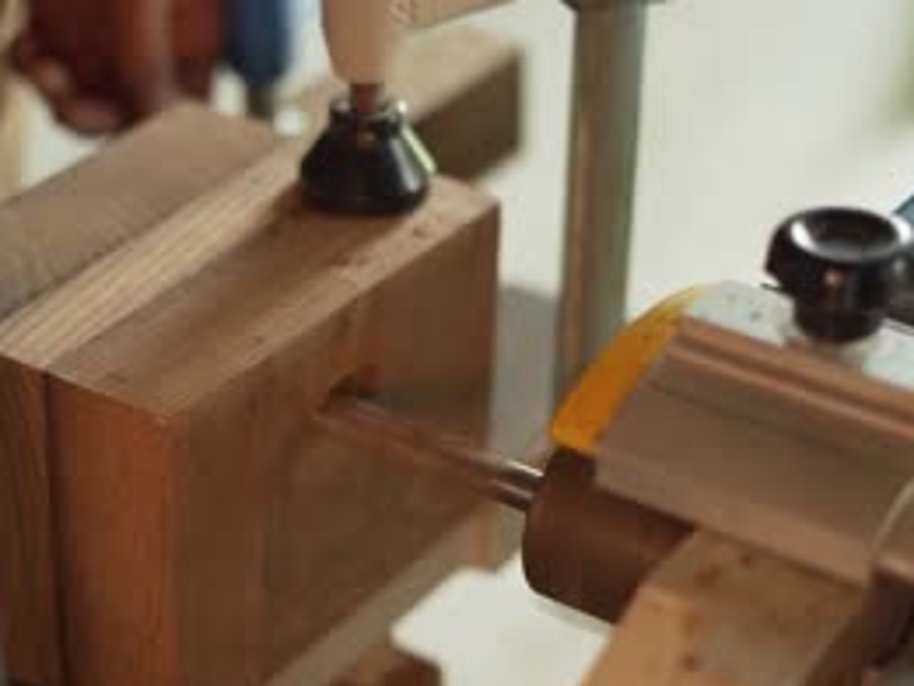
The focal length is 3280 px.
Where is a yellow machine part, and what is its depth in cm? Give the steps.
Position in the image: (618, 376)
Endpoints: (562, 446), (691, 288)
Size in the image = sqrt((691 - 562)^2 + (446 - 288)^2) = 204 px
True size ≈ 5.8 cm
Depth = focal length * true size / size in the image = 3280 * 5.8 / 204 = 93.3 cm
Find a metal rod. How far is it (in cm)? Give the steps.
Position in the image: (432, 453)
Endpoints: (323, 407), (534, 495)
Size in the image = sqrt((534 - 323)^2 + (495 - 407)^2) = 229 px
True size ≈ 7.5 cm
Depth = focal length * true size / size in the image = 3280 * 7.5 / 229 = 107.4 cm
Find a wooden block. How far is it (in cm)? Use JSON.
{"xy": [204, 432], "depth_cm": 103.0}
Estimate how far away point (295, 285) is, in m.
1.085
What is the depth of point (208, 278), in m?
1.089
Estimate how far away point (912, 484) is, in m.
0.865
